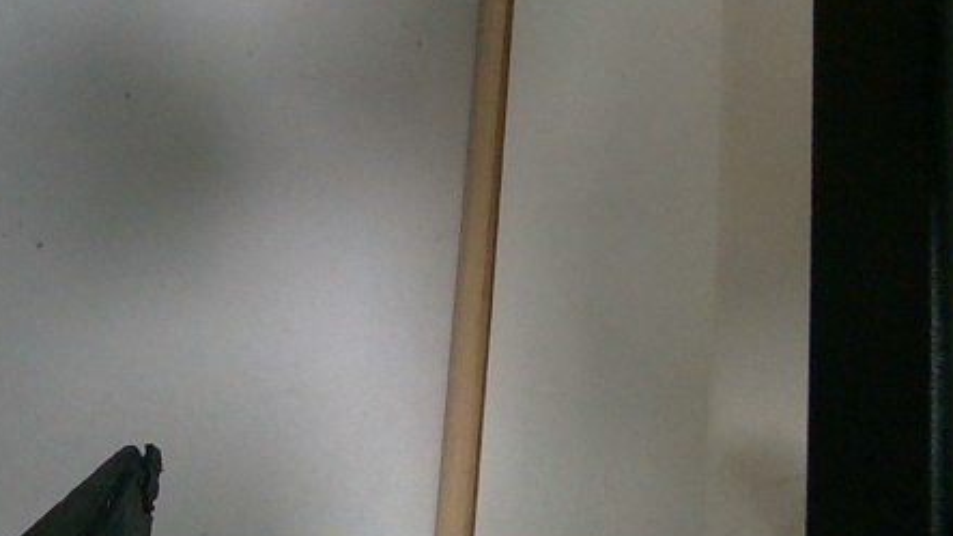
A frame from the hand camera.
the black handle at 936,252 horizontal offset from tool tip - Right 43 millimeters
